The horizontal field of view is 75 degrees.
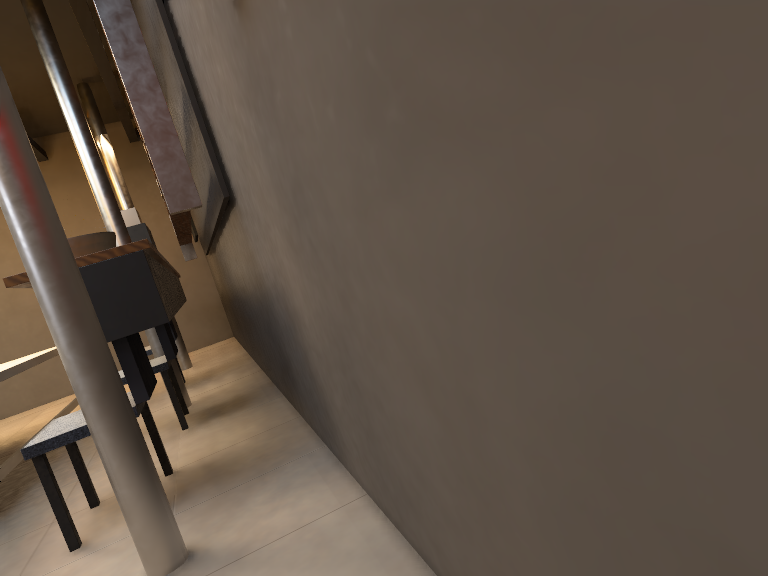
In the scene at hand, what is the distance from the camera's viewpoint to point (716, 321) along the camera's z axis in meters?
0.349

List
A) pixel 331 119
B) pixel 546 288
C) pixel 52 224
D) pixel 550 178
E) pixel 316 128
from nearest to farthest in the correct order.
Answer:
pixel 550 178
pixel 546 288
pixel 331 119
pixel 316 128
pixel 52 224

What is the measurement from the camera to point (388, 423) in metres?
1.222

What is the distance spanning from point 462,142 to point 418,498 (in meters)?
0.923

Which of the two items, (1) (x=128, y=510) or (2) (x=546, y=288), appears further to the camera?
(1) (x=128, y=510)

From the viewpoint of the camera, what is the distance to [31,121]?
6.432 meters

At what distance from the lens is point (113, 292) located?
205.1 centimetres

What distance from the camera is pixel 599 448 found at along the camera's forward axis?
1.681ft

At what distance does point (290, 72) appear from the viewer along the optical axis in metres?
1.021

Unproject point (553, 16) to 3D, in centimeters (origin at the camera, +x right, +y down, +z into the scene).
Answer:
(13.1, -21.0, 38.9)

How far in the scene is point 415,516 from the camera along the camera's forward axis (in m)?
1.280

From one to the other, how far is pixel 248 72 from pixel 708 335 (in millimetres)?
1303

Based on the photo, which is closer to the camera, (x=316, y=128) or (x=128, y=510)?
(x=316, y=128)

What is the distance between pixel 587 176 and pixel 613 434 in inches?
9.86

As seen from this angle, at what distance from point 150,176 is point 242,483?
6504mm

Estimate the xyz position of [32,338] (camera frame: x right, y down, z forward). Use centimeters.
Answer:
(-486.6, 69.9, 696.7)

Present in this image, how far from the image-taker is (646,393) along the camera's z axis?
430 millimetres

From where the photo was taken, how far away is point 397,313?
91.6cm

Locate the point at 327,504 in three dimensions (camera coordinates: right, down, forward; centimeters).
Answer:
(-20.4, 78.0, 181.3)

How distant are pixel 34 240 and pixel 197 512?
1238 mm

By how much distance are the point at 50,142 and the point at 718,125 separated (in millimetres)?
8550

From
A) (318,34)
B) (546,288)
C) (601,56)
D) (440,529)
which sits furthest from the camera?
(440,529)
